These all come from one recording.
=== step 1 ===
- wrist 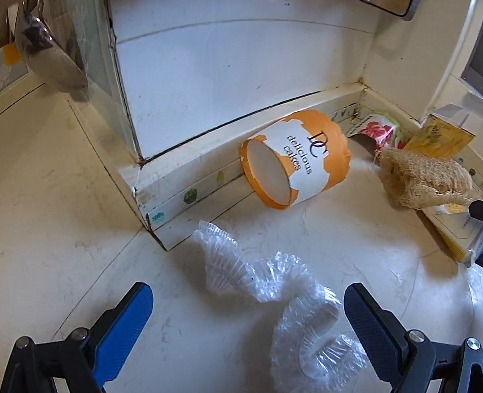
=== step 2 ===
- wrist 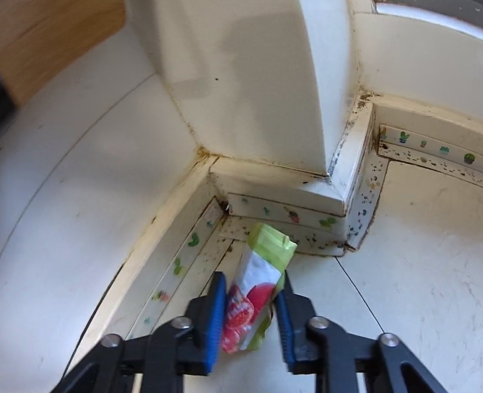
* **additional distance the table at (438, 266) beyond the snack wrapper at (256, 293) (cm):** 3.1
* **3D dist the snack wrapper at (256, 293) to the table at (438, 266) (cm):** 15.1
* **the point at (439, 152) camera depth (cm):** 18.4
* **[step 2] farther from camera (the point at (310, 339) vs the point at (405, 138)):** point at (405, 138)
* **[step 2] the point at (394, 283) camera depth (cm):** 13.8
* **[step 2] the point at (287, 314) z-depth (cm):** 8.4
